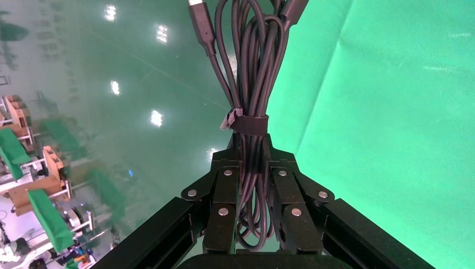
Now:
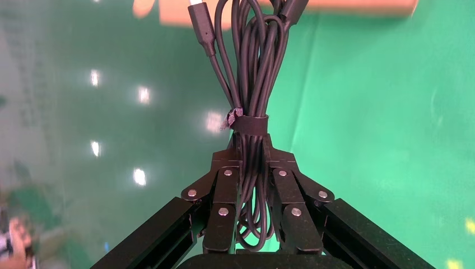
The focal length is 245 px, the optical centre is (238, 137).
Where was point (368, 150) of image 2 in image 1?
[429, 25]
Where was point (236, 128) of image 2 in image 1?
on the gripper
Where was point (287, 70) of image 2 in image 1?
out of view
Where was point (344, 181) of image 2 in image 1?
[395, 62]
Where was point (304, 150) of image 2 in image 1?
[358, 32]
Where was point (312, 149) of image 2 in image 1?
[366, 30]
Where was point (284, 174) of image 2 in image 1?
on the gripper
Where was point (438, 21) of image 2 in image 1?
out of view
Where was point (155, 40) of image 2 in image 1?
out of view
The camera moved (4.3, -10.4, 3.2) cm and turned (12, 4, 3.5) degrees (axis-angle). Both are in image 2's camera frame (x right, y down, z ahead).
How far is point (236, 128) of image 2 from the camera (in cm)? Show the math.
Same point in image 1: it moves with the camera, so can't triangulate
Estimated depth ~ 14.8 cm
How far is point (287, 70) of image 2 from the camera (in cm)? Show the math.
Same point in image 1: out of view, so can't triangulate
Estimated depth ~ 34.5 cm
